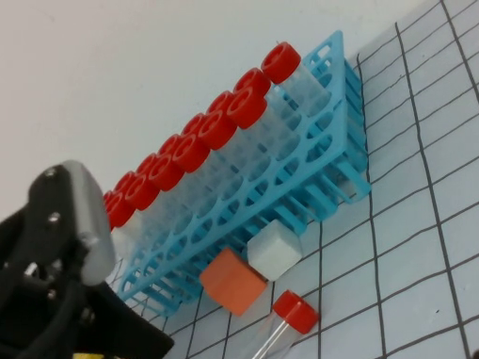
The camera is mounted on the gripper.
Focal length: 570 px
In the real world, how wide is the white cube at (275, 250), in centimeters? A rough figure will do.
4 centimeters
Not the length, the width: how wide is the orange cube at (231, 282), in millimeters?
48 millimeters
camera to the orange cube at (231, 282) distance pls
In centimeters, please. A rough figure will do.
45 centimeters
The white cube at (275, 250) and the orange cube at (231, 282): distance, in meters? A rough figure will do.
0.04 meters
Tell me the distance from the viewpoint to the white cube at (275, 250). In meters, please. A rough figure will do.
0.44 meters
